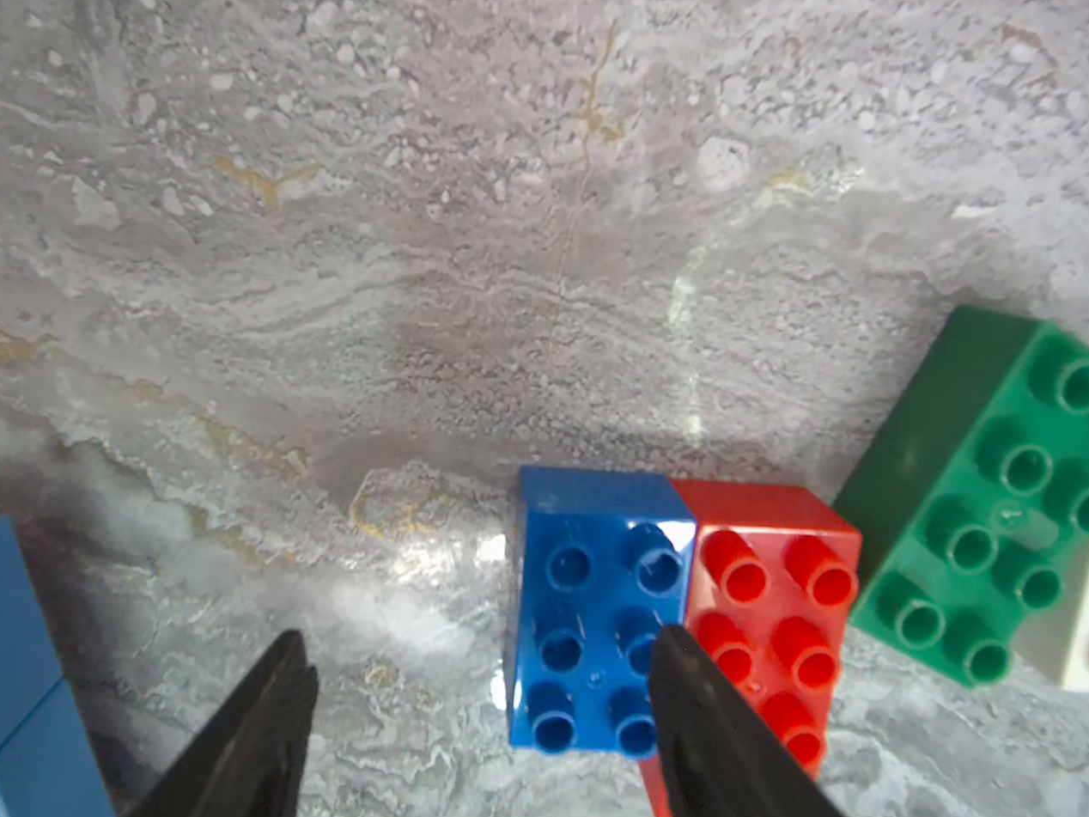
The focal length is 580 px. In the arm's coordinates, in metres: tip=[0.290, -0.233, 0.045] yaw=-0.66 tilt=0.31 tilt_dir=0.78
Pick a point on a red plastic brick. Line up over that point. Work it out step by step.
Red plastic brick: pixel (771, 594)
Where the gripper would land: (478, 545)
Offset right in the image ≈ 0.056 m
Offset up in the image ≈ 0.000 m
Image right, in the arm's axes = (cos(yaw), sin(yaw)) = (cos(-0.66), sin(-0.66)) = (0.790, -0.613)
Image up, in the arm's axes = (-sin(yaw), cos(yaw)) = (0.613, 0.790)
Move = offset right · image right + offset up · image up = 0.056 · (0.790, -0.613) + 0.000 · (0.613, 0.790) = (0.044, -0.034) m
New position = tip + move = (0.290, -0.233) + (0.044, -0.034) = (0.334, -0.267) m
Distance to move = √(0.044² + (-0.034)²) = 0.056 m
Already lined up (within 0.02 m)? 0.056 ≥ 0.02, so no
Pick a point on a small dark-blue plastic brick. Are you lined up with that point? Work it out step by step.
Small dark-blue plastic brick: pixel (595, 616)
Where the gripper would land: (478, 545)
Offset right in the image ≈ 0.022 m
Offset up in the image ≈ -0.003 m
Image right, in the arm's axes = (cos(yaw), sin(yaw)) = (cos(-0.66), sin(-0.66)) = (0.790, -0.613)
Image up, in the arm's axes = (-sin(yaw), cos(yaw)) = (0.613, 0.790)
Move = offset right · image right + offset up · image up = 0.022 · (0.790, -0.613) + (-0.003) · (0.613, 0.790) = (0.016, -0.016) m
New position = tip + move = (0.290, -0.233) + (0.016, -0.016) = (0.306, -0.249) m
Distance to move = √(0.016² + (-0.016)²) = 0.023 m
Lined up (within 0.02 m)? 0.023 ≥ 0.02, so no
